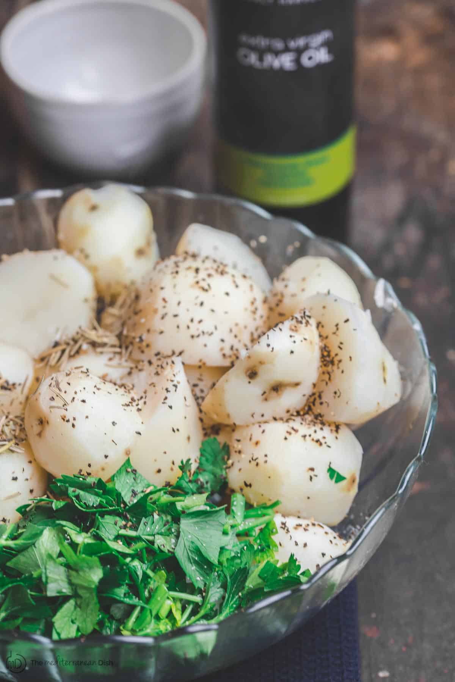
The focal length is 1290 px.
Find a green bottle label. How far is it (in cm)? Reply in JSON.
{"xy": [289, 173], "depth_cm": 63.7}
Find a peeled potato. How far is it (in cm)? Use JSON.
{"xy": [196, 312], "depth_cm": 49.4}
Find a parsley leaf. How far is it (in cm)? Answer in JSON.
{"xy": [200, 543], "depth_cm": 43.4}
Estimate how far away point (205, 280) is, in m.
0.50
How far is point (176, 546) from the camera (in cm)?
43.4
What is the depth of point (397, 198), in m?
0.70
